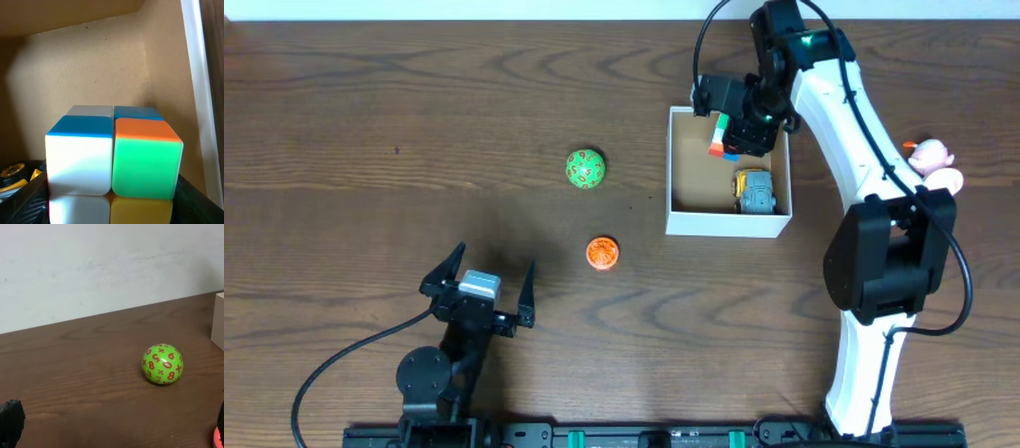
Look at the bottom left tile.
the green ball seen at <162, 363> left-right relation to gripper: Right
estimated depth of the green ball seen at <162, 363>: 30.9 centimetres
